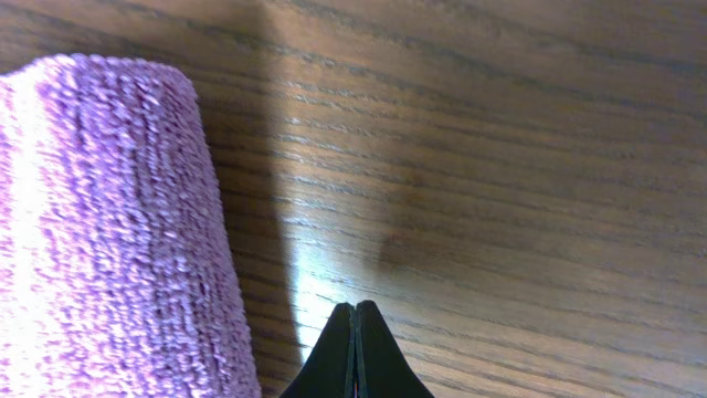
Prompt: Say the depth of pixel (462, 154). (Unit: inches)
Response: That's 4.1 in.

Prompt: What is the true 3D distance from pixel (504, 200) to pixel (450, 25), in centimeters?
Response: The distance is about 5.2 cm.

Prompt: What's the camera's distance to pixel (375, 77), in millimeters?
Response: 105 mm, roughly.

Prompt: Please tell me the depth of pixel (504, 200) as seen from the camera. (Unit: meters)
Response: Roughly 0.106 m.

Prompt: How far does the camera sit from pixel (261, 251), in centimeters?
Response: Depth: 11.7 cm.

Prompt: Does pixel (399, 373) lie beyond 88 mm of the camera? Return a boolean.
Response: false

